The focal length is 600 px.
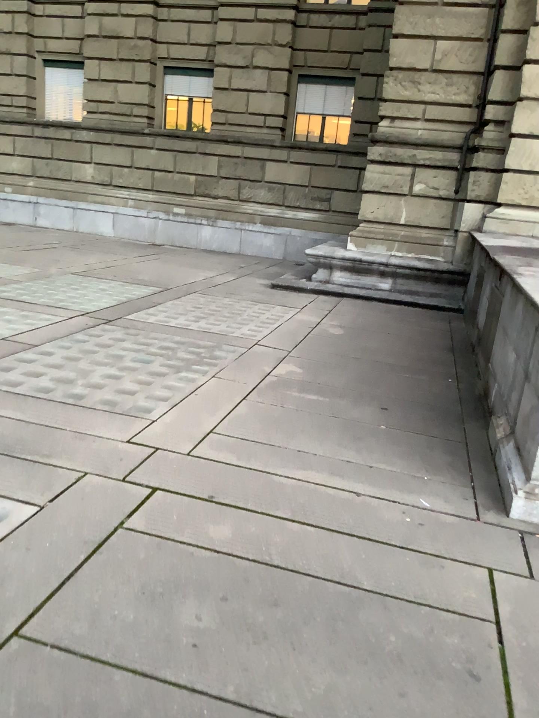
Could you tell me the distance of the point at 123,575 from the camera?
8.02 feet

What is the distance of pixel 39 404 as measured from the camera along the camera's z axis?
4.12 meters

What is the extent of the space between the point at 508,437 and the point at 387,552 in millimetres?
1754

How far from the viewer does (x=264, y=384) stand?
4.97 m

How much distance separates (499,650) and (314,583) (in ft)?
2.46

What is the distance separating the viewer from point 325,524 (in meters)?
3.00

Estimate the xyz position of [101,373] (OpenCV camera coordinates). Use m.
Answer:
(-1.36, 0.18, 4.85)

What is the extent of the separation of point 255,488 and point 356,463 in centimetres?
77

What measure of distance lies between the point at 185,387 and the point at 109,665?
9.37 feet

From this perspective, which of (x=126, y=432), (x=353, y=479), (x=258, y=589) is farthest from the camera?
(x=126, y=432)

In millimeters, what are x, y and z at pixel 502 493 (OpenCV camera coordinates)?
(1381, 842, 3514)

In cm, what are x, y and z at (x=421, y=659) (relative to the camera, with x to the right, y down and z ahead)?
(56, 112, 217)

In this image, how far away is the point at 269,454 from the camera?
3725 millimetres

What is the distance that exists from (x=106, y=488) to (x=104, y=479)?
0.09 metres

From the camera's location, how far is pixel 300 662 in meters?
2.10

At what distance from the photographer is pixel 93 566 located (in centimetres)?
247

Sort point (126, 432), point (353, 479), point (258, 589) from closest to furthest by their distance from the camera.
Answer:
point (258, 589), point (353, 479), point (126, 432)

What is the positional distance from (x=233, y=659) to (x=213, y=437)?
1.88 meters

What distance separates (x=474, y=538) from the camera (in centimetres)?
301

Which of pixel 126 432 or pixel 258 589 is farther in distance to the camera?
pixel 126 432

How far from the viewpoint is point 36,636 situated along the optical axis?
6.80 ft
